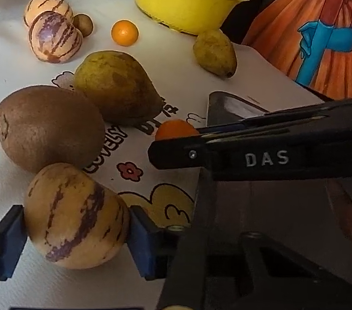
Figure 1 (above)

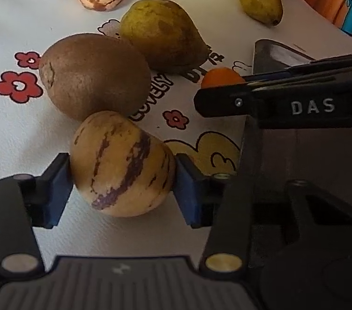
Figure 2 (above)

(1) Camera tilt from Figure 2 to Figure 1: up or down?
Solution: Up.
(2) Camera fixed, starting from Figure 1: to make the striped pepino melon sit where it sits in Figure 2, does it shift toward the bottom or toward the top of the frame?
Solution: Toward the top.
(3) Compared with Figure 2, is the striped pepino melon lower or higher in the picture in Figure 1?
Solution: Lower.
